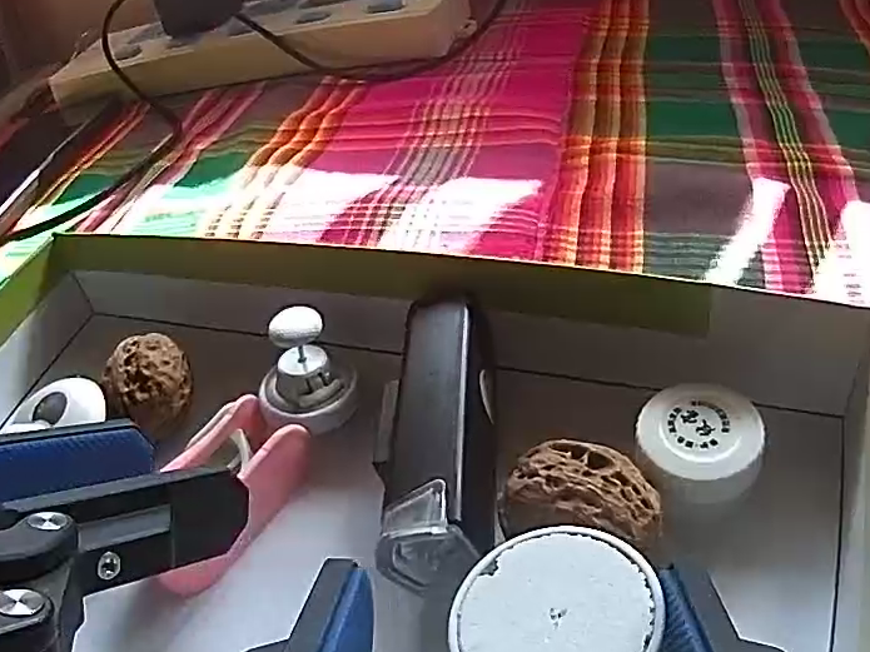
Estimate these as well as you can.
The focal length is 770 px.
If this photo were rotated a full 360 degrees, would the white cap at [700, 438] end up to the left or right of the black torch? right
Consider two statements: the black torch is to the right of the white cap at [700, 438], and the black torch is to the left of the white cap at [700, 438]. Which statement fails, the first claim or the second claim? the first claim
